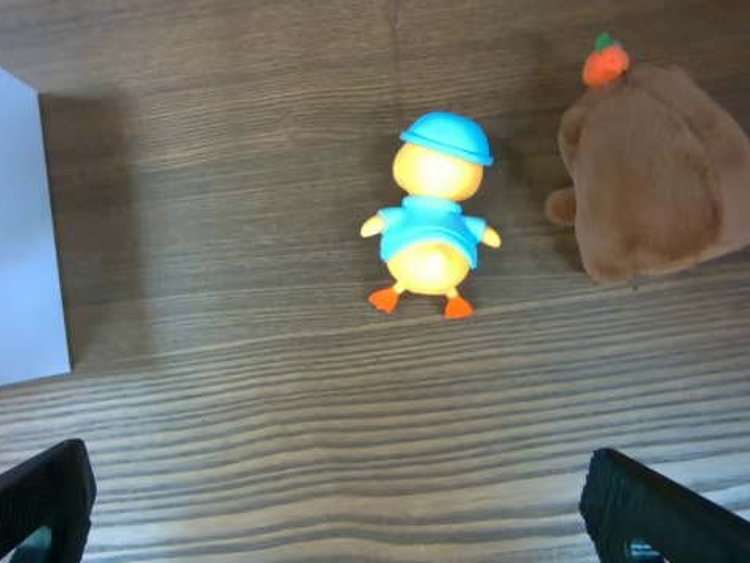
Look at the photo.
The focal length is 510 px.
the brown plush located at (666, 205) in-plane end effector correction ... 151 mm right / 4 mm up
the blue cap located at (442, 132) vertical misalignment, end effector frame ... 30 mm up
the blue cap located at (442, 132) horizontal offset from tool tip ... 50 mm right
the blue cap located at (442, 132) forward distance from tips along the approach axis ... 211 mm
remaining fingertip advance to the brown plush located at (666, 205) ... 162 mm
